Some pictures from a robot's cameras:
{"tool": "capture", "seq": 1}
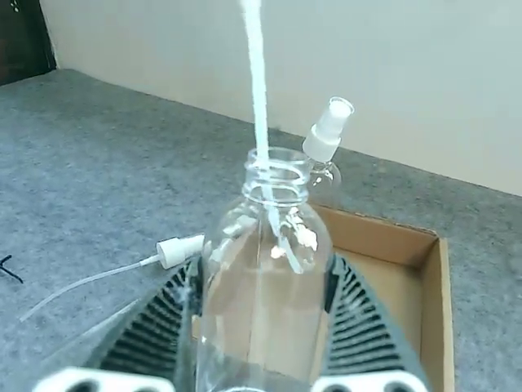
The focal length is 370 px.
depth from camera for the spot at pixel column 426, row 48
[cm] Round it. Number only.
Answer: 39
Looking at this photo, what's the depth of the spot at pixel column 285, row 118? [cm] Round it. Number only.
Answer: 51
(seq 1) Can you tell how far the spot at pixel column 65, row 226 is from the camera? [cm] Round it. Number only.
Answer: 34
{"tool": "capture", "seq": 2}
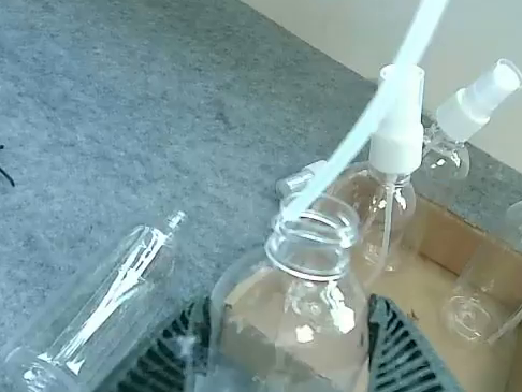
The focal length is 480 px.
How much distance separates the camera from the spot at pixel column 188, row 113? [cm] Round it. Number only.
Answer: 39
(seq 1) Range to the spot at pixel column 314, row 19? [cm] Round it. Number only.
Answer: 43
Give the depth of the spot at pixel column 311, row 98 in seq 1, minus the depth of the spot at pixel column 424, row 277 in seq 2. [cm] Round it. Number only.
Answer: 17
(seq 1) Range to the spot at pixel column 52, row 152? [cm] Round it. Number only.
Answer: 45
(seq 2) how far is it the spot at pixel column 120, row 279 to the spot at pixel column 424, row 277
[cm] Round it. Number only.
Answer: 19
